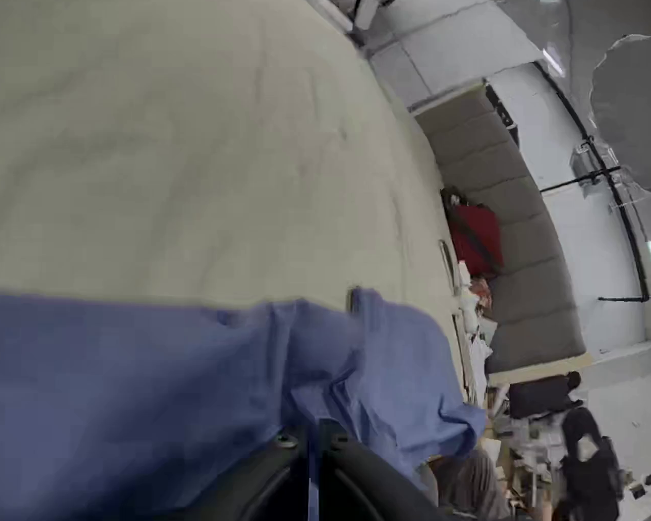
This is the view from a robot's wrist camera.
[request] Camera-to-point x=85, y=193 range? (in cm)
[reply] 9.9 centimetres
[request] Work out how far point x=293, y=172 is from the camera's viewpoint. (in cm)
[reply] 24.0 centimetres
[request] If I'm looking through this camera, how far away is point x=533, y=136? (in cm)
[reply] 376.4 centimetres
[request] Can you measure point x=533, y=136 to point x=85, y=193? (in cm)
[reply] 550.1 centimetres
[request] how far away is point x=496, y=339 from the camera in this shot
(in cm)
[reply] 81.5 centimetres
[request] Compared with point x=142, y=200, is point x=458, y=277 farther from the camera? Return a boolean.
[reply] true
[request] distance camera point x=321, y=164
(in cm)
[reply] 28.9 centimetres
